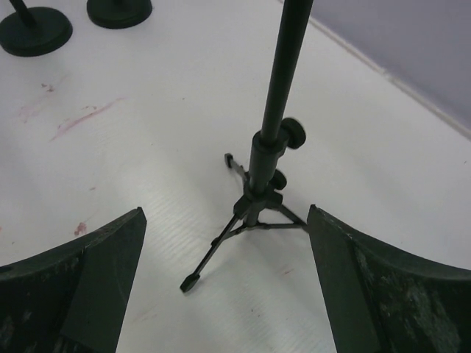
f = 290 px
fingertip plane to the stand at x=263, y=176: 47 millimetres
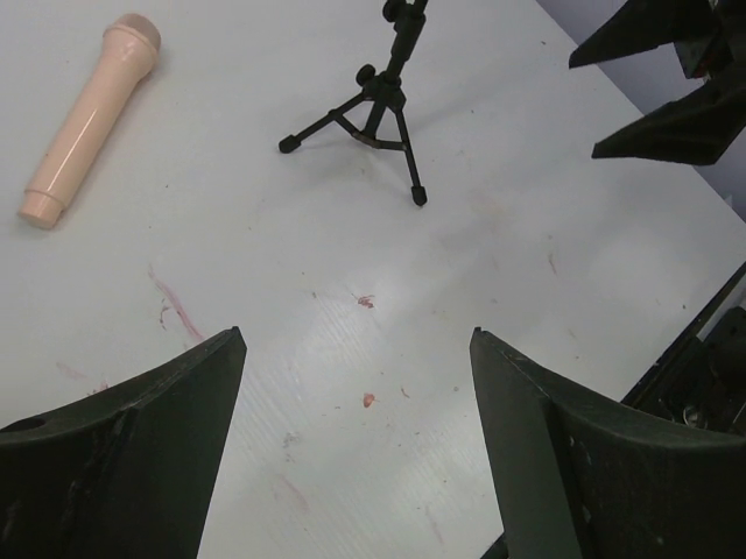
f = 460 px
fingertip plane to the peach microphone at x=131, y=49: 364 millimetres
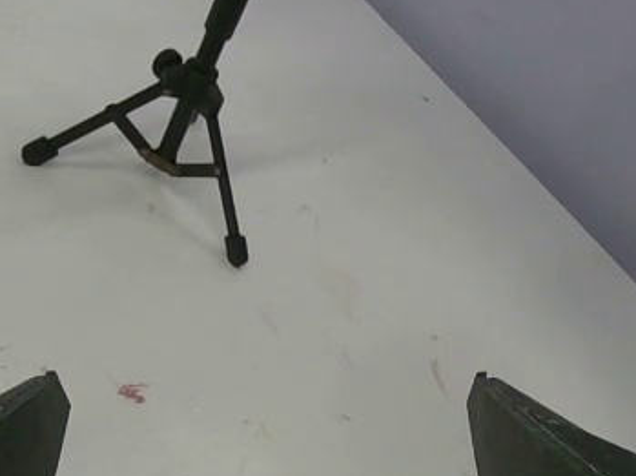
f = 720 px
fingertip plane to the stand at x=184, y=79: 323 millimetres
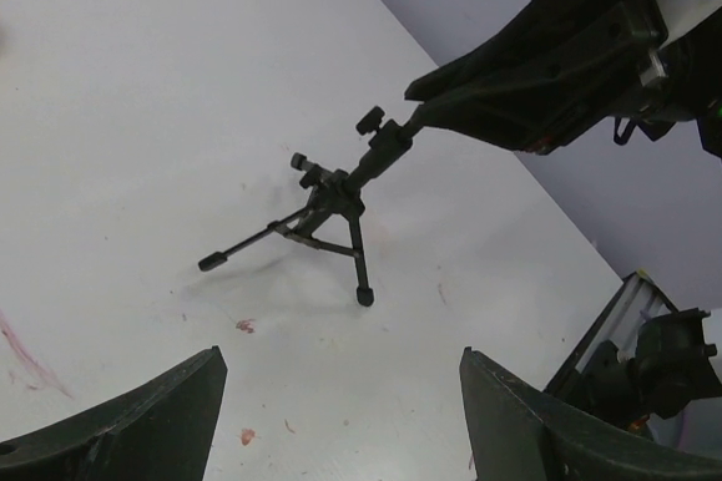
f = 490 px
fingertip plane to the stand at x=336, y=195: 230 millimetres
